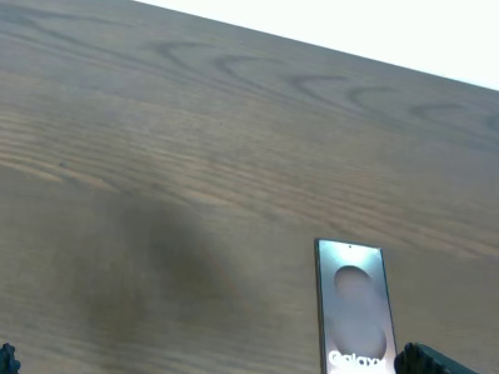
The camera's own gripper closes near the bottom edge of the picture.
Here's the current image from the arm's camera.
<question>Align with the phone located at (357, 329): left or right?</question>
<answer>right</answer>
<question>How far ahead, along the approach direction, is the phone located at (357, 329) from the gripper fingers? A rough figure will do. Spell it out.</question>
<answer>two hundred forty-five millimetres</answer>
